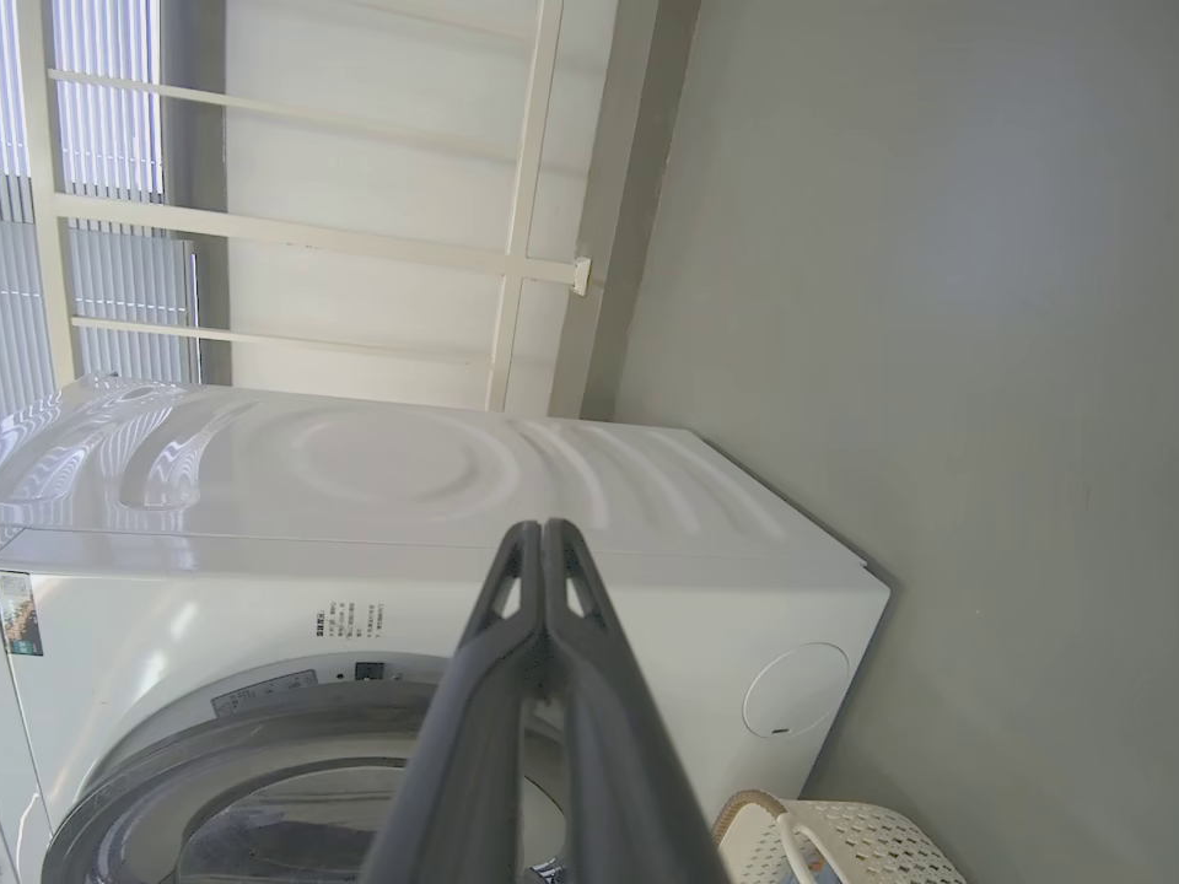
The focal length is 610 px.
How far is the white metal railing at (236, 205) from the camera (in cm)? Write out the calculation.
Real size ≈ 79.4 cm
Endpoints: (33, 205), (534, 205)
Size in pixels = 534 - 33 = 501 px
Depth = focal length · real size / size in pixels = 610 · 79.4 / 501 = 96.7 cm
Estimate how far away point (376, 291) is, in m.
1.12
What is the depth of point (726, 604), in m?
0.46
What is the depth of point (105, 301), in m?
1.04
